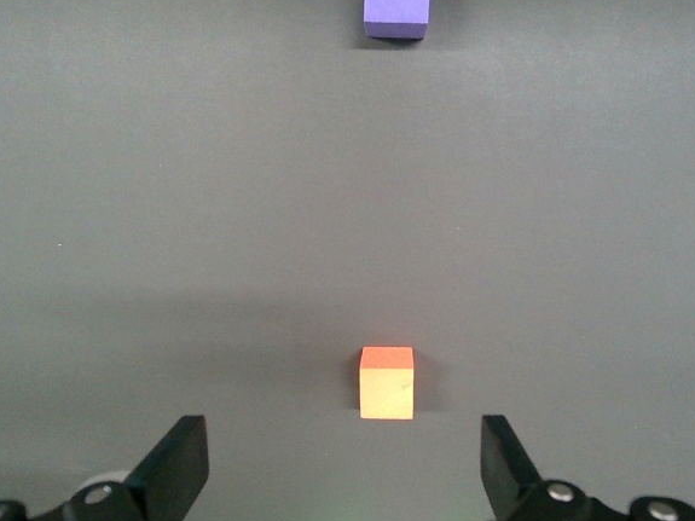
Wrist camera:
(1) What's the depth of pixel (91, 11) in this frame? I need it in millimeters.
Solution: 526
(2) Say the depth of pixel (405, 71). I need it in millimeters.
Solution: 506
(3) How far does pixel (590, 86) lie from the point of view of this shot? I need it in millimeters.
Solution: 489
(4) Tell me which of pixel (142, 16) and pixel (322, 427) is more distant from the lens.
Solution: pixel (322, 427)
